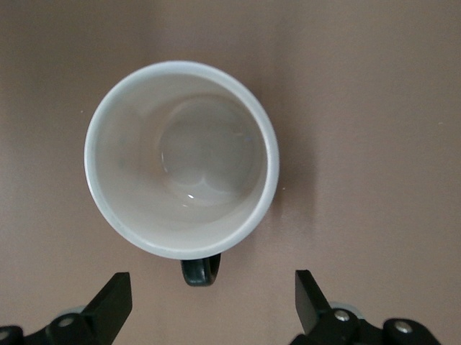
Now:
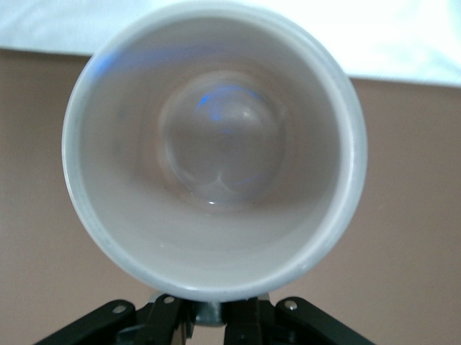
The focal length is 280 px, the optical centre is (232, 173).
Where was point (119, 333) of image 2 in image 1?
on the gripper
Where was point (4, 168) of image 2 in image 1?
[13, 112]
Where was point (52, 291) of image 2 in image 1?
[75, 239]
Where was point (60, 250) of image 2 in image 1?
[78, 196]
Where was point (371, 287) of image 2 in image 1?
[417, 220]
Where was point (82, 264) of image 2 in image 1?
hidden
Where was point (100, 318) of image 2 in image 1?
on the gripper
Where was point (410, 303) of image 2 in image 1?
out of view
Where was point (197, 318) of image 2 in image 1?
on the gripper
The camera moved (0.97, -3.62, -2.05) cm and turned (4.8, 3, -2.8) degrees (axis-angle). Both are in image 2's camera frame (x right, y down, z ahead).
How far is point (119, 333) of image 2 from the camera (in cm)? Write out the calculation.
In image 1: it moves with the camera, so can't triangulate
Depth ≈ 10.3 cm
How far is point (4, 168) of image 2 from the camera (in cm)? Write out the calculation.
In image 1: (13, 112)
Lens distortion: small
Corrected for the turn = (13, 112) rotated by (-4.8, -3, 2.8) degrees = (-5, 123)
Shift in y = 123 - 168 = -45 px
Pixels from centre = 123 - 173 = -50 px
Depth = (focal length · move down - pixels from centre · move ahead) / shift = (280 · (-3.62) - (-50) · (-2.05)) / (-45) = (-1013.6 - 102.5) / (-45) = -1116.1 / (-45) = 24.8 cm
